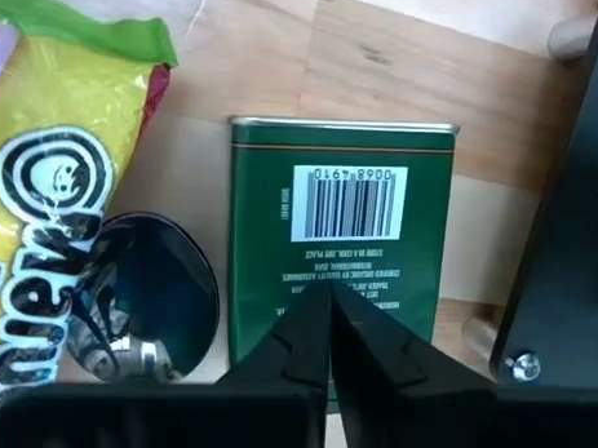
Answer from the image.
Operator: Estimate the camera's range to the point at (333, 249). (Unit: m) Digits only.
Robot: 0.108
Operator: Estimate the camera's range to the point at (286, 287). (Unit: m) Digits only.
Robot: 0.108
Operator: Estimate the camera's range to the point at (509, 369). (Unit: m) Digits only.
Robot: 0.137
